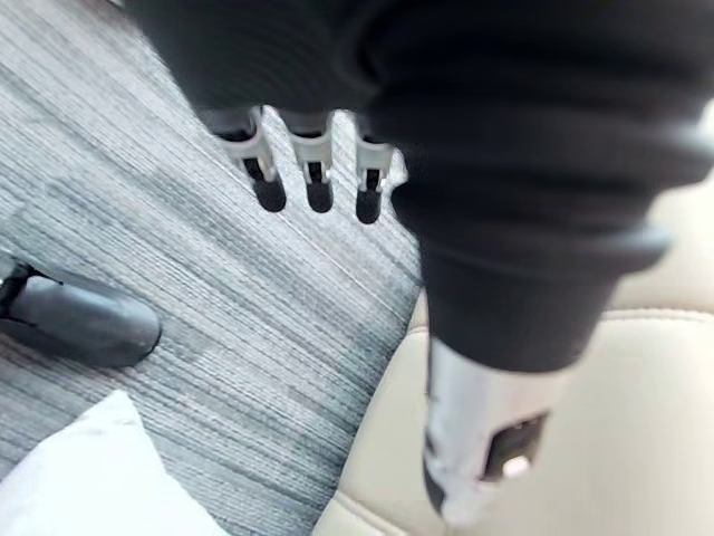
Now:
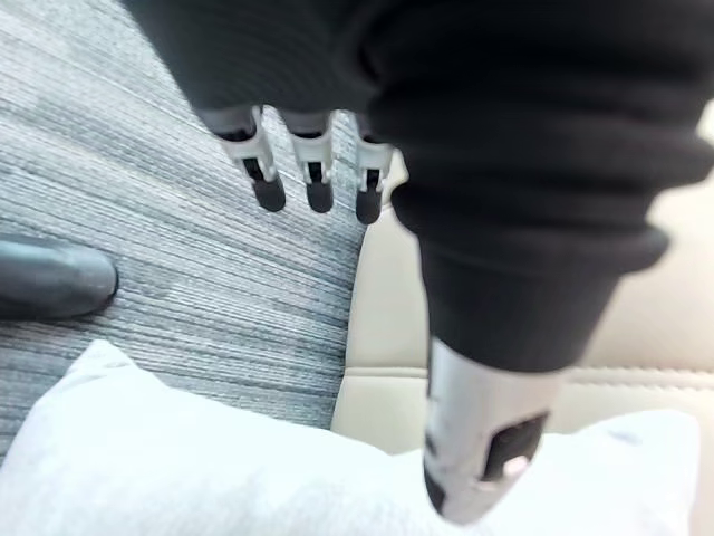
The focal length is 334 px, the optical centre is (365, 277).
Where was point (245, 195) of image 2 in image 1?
[299, 281]
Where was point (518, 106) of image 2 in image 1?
on the gripper
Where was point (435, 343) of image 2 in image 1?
on the gripper
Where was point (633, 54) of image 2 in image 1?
on the gripper
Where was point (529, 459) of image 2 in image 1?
on the gripper
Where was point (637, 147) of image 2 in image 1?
on the gripper
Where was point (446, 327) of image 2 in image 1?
on the gripper
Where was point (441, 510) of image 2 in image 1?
on the gripper
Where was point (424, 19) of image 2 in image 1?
on the gripper
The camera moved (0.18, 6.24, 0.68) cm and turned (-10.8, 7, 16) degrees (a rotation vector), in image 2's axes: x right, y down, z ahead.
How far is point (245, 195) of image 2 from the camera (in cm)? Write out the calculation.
Match in image 1: (299, 281)
Lens distortion: small
Without the rotation = (299, 281) rotated by (10.8, -7, -16) degrees = (250, 242)
Parallax in y = 242 − 195 = 47 px
Pixels from centre = 242 − 277 = -35 px
Depth = (focal length × move down − pixels from centre × move ahead) ÷ parallax = (334 × 6.24 − (-35) × 0.68) ÷ 47 = (2084.16 − (-23.8)) ÷ 47 = 2107.96 ÷ 47 = 44.9 cm
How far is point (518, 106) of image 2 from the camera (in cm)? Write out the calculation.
Match in image 1: it moves with the camera, so can't triangulate
Depth by eye ≈ 4.2 cm
